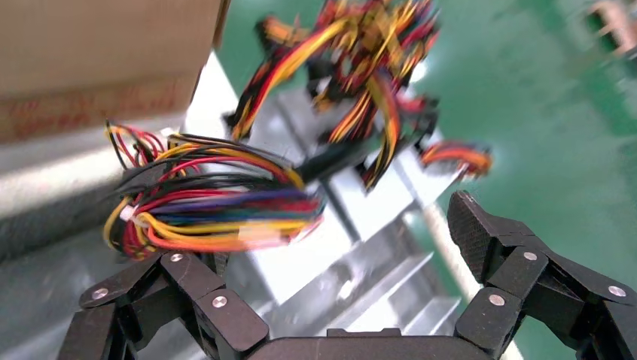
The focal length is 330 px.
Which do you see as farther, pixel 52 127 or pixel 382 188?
pixel 52 127

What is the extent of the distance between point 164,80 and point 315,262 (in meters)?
0.319

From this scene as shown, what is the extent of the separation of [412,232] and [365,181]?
0.215m

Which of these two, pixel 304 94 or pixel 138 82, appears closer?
pixel 304 94

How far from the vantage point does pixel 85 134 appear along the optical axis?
18.40 inches

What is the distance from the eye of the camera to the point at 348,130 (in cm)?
28.4

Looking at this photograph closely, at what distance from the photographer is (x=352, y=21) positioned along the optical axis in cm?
21.4

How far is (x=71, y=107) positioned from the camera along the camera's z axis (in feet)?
1.306

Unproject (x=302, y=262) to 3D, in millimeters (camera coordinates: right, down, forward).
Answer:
(-14, 70, 277)

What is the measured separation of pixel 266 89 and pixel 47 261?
322mm

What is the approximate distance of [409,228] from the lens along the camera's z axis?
0.489 m

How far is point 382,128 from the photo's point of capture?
298 millimetres

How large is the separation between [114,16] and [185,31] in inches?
2.88

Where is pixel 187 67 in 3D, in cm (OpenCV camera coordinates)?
(-16.8, -14.5, 42.1)

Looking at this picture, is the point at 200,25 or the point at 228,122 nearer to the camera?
the point at 228,122

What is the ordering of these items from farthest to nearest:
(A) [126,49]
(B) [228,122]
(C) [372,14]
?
(A) [126,49], (B) [228,122], (C) [372,14]

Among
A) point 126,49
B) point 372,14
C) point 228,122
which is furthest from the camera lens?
point 126,49

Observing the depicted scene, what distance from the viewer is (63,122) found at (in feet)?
1.392

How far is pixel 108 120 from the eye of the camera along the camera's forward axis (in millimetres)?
464

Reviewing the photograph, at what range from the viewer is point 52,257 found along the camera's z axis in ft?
1.163

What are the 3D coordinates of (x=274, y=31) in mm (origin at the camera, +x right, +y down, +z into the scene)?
(-33, -110, 245)

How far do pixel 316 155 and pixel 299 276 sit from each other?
10.4 cm

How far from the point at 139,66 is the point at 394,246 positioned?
0.409 metres
